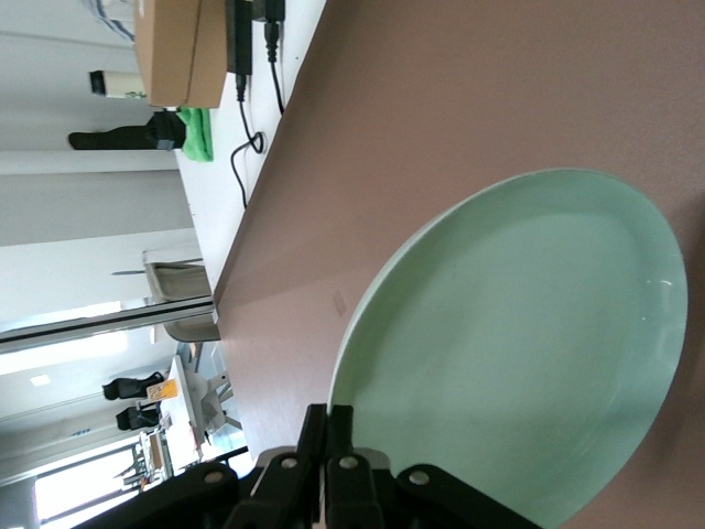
can see the green plate: true
depth reading for the spot at (331, 494): 0.099 m
more distant of the spot at (429, 509) / the spot at (681, 105): the spot at (681, 105)
